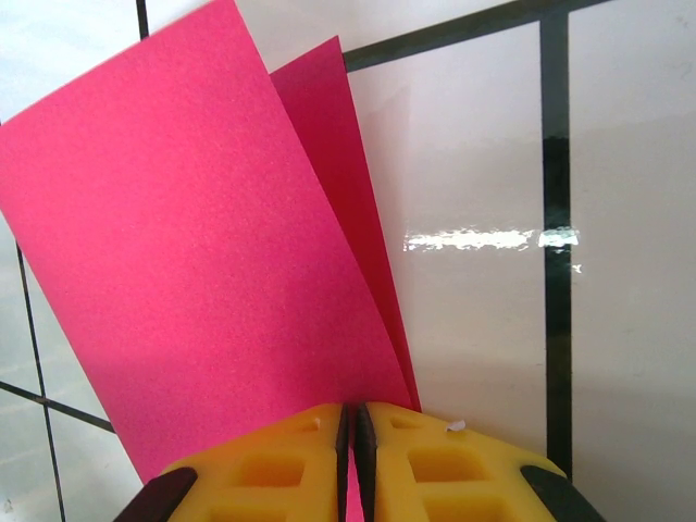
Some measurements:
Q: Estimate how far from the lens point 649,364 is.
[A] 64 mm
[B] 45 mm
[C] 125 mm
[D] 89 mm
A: A
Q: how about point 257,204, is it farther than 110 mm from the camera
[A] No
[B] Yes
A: A
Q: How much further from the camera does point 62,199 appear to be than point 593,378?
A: 23 mm.
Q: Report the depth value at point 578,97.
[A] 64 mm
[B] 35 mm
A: A
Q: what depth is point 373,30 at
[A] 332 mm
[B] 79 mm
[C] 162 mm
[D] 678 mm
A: B
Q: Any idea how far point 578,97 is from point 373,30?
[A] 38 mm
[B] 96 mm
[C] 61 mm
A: A
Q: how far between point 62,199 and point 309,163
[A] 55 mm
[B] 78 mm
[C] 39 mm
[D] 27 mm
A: A
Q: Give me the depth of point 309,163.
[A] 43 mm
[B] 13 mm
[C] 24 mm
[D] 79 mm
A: D
